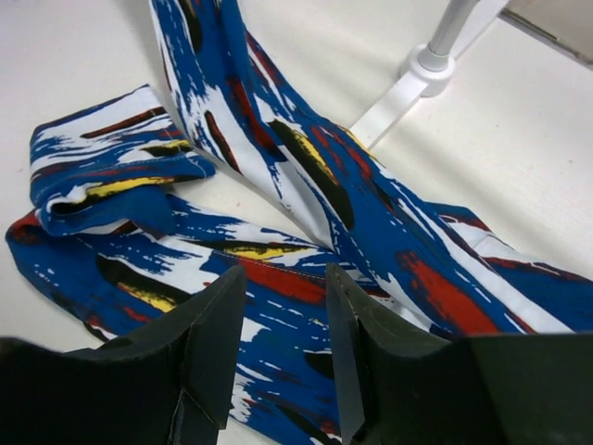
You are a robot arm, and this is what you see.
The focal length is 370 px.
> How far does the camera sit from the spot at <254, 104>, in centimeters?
approximately 37.8cm
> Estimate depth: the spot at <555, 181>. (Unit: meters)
approximately 0.389m
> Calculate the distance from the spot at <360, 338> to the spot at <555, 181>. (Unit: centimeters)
approximately 41.3cm
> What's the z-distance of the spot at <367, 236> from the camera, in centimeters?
approximately 30.6cm
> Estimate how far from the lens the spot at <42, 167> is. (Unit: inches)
approximately 12.8in
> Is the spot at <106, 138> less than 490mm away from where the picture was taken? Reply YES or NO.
YES
